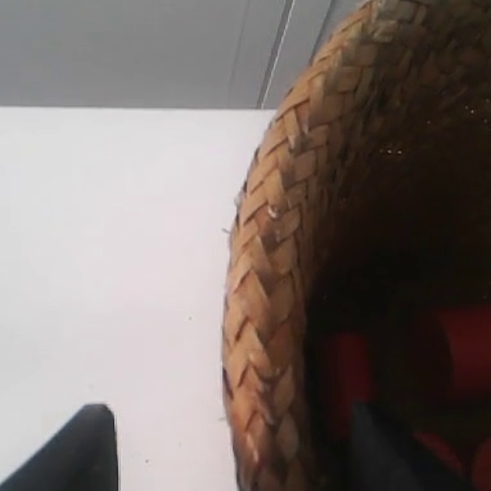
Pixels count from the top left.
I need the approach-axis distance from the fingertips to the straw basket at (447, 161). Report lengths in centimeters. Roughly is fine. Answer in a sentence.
Looking down the gripper's axis, the fingertips are behind the straw basket at (447, 161) by 14 cm.
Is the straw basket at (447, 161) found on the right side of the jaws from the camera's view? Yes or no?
Yes.
